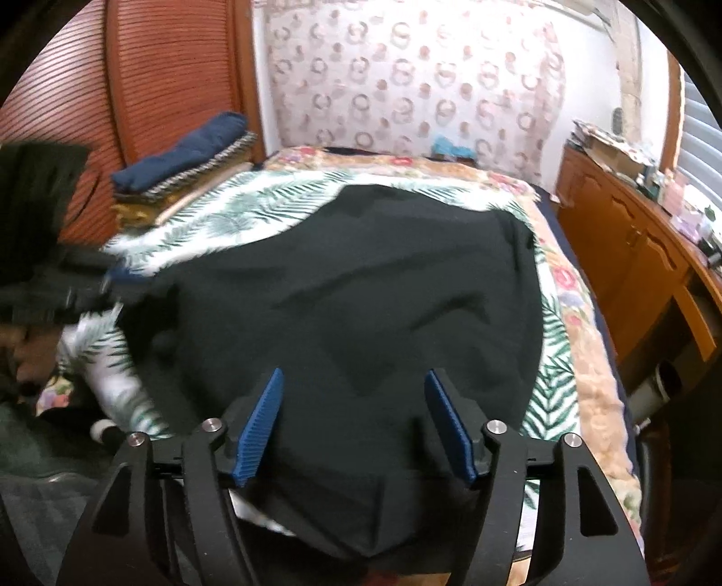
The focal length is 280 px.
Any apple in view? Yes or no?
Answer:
No
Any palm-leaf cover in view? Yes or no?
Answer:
Yes
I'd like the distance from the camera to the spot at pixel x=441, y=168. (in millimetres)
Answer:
~1224 millimeters
